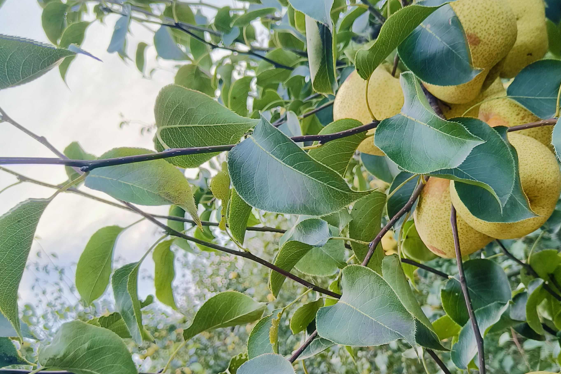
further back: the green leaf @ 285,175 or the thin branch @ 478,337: the thin branch
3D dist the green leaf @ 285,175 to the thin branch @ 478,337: 21.6cm
